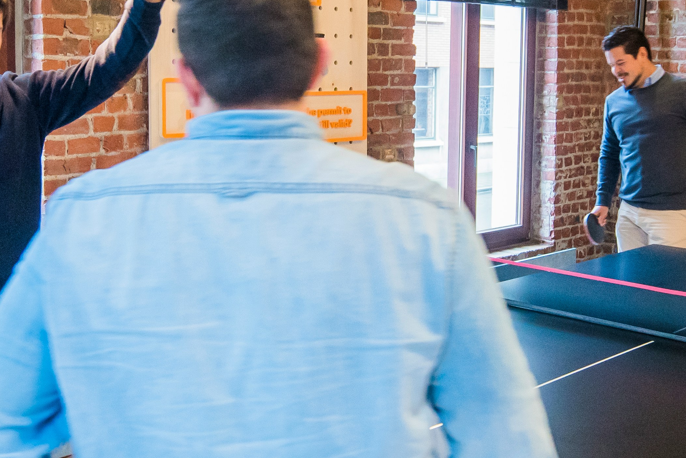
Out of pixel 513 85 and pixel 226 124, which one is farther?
pixel 513 85

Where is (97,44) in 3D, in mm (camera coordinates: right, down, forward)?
(-866, -653, 3790)

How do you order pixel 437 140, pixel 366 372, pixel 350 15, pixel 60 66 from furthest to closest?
pixel 437 140 > pixel 350 15 > pixel 60 66 > pixel 366 372

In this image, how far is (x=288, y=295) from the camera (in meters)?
1.00

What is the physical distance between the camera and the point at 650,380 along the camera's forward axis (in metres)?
2.47

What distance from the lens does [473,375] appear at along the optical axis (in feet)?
3.49

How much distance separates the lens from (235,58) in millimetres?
1062

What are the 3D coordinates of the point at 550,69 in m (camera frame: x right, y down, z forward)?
(1.19, -0.91, 5.94)

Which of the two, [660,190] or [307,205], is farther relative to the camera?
[660,190]

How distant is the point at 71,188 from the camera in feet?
3.68

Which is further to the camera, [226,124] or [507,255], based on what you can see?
[507,255]

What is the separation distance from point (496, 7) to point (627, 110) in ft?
4.43

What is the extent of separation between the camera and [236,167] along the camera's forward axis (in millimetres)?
1037

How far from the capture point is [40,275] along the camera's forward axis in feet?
3.60

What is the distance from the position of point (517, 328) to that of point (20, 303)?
205 centimetres

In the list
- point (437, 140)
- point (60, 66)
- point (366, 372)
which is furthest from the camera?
point (437, 140)

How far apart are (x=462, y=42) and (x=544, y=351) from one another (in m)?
3.17

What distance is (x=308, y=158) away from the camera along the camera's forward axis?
1.04 meters

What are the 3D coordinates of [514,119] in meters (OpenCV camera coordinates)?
(0.99, -0.63, 5.99)

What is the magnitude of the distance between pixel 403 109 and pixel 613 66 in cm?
101

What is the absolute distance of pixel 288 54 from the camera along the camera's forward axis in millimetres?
1072

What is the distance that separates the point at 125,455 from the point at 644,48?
404cm

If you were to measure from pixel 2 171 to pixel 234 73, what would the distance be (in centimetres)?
148
